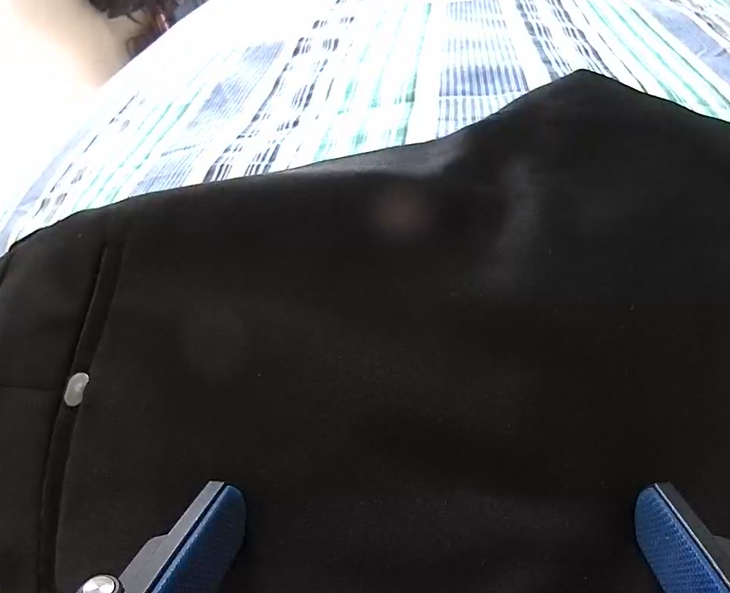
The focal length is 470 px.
(1) Next, the distance between the spot at pixel (x=279, y=146) and the spot at pixel (x=539, y=14). Report lengths in mm. Tell me briefly.
Solution: Around 282 millimetres.
(2) Find the real distance, not the image one, between the spot at pixel (x=705, y=236) and the spot at pixel (x=234, y=418). Report lengths in mm. Tell me briefly.
Solution: Looks like 173 millimetres.
(3) Checking: how far is the spot at pixel (x=234, y=418) from my camera right now? Report lengths in mm. Tell me briefly.
Solution: It's about 131 millimetres away.
(4) Please tell me the depth of the spot at pixel (x=539, y=14) as seen from the camera. Report lengths in mm. Tell me briefly.
Solution: The depth is 360 millimetres.
(5) Between the spot at pixel (x=279, y=146) and the spot at pixel (x=484, y=562), which is further from where the shot was taken? Tell me briefly.
Solution: The spot at pixel (x=279, y=146) is more distant.
